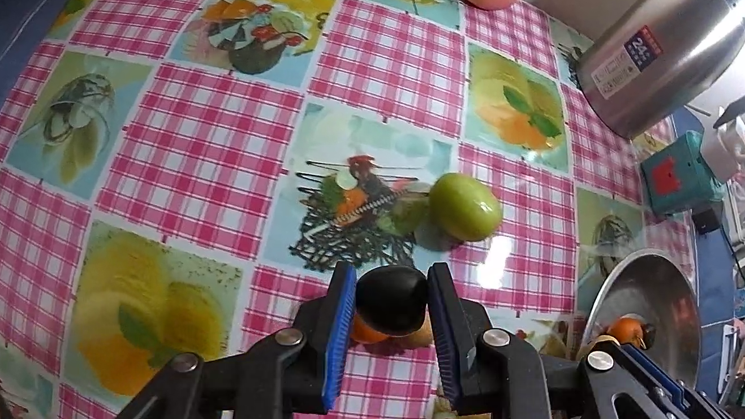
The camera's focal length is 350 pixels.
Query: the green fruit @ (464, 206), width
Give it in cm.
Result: 4.9 cm
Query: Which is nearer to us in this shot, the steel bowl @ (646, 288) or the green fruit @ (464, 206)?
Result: The green fruit
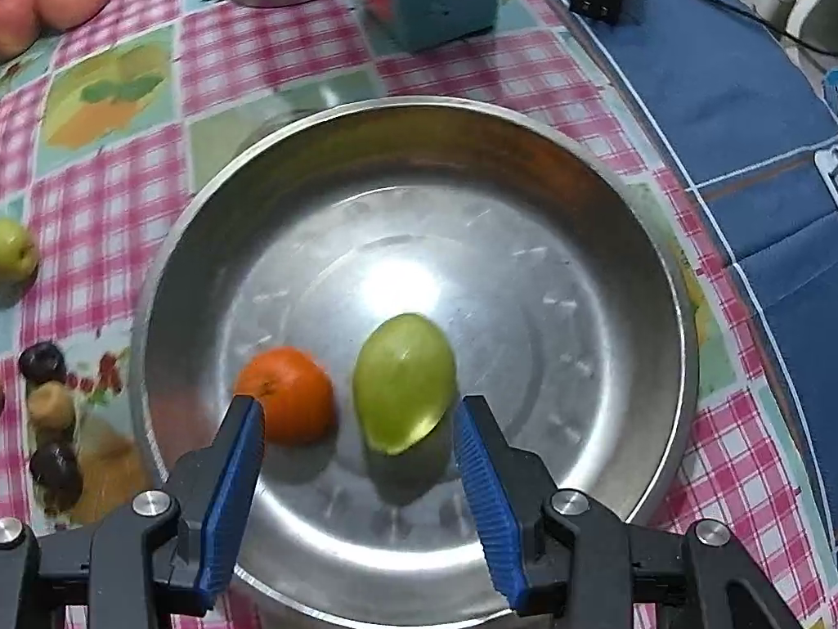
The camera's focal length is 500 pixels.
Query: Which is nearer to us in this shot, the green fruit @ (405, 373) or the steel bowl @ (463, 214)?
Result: The green fruit
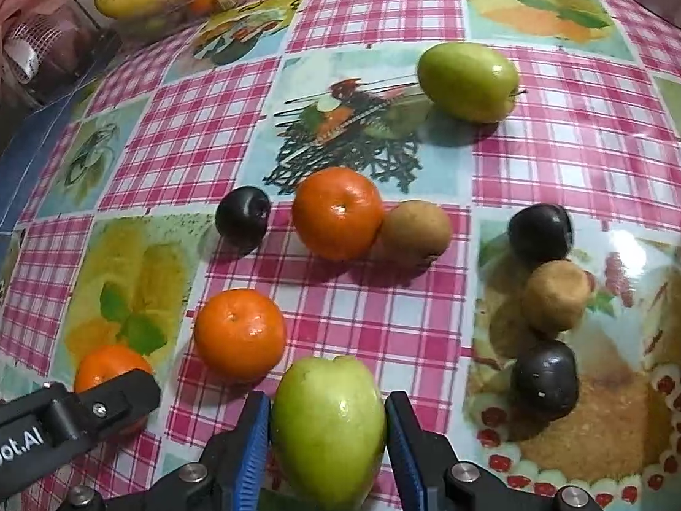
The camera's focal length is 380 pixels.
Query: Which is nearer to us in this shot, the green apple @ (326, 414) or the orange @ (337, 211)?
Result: The green apple
